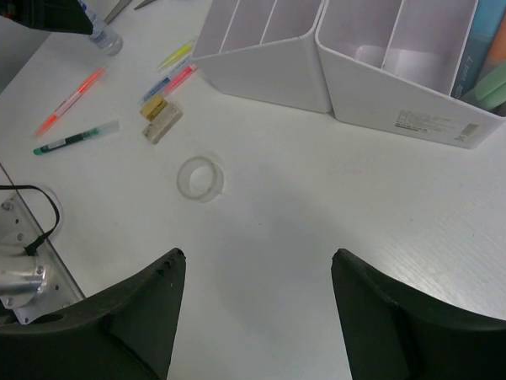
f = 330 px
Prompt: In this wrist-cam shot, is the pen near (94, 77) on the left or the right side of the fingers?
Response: Left.

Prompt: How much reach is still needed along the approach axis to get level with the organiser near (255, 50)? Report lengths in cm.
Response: 19.4 cm.

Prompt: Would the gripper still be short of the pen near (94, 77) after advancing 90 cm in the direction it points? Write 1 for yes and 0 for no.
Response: 0

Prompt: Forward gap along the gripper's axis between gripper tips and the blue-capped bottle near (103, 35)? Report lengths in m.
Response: 0.379 m.

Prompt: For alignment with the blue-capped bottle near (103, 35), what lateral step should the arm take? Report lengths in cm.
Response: Left 20.6 cm.

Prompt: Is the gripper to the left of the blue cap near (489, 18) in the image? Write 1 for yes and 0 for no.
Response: 1

